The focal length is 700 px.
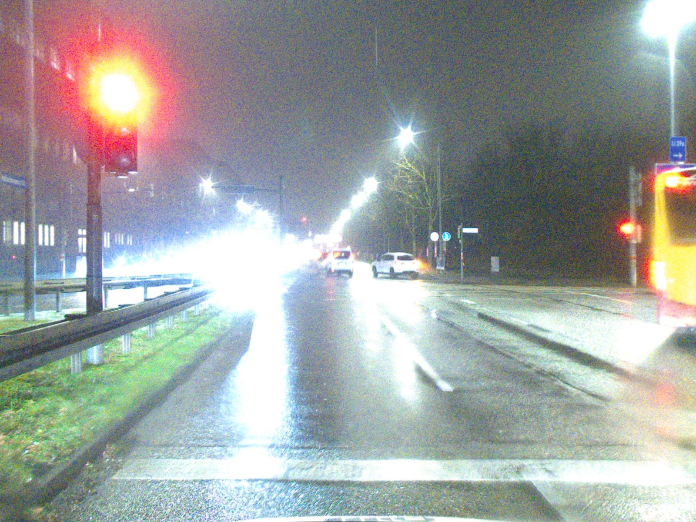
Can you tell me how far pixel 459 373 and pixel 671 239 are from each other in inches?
209

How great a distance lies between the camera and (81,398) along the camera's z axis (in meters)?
6.34

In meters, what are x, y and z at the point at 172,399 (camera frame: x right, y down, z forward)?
(-1.89, 1.42, 7.53)

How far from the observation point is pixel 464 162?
59106mm

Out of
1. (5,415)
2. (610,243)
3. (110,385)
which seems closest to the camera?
(5,415)

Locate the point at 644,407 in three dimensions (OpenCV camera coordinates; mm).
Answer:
(3135, 1474, 7457)

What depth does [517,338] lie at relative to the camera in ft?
43.5

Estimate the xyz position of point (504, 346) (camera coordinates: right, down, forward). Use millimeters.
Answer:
(2721, 1408, 12227)

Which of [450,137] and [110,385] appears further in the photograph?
[450,137]

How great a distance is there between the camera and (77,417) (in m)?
5.74

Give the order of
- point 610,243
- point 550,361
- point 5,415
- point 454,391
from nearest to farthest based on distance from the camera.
1. point 5,415
2. point 454,391
3. point 550,361
4. point 610,243

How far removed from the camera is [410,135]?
2095 inches

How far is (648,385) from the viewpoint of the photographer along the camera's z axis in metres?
8.55

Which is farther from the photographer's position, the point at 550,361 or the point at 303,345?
the point at 303,345

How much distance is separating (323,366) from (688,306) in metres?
6.68

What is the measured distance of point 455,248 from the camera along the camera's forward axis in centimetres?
5293

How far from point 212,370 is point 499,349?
4.98 meters

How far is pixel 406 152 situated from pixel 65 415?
54614 millimetres

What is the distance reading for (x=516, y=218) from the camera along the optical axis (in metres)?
72.1

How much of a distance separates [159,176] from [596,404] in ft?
205

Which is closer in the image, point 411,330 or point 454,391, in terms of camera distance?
point 454,391

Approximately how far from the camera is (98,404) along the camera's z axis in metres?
6.76

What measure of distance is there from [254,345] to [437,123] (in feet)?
153
